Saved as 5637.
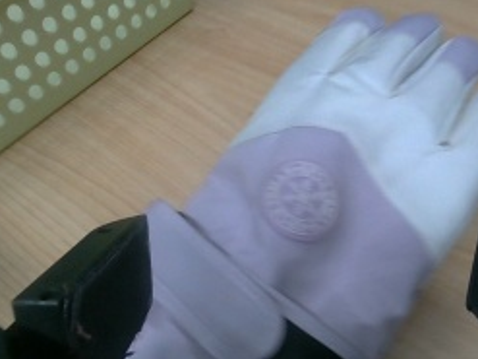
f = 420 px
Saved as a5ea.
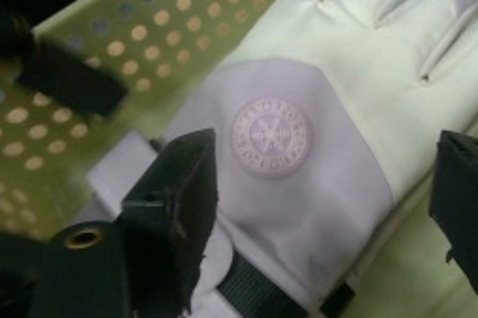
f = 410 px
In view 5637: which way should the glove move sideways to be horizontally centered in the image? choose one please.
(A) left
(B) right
A
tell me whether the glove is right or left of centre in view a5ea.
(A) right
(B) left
A
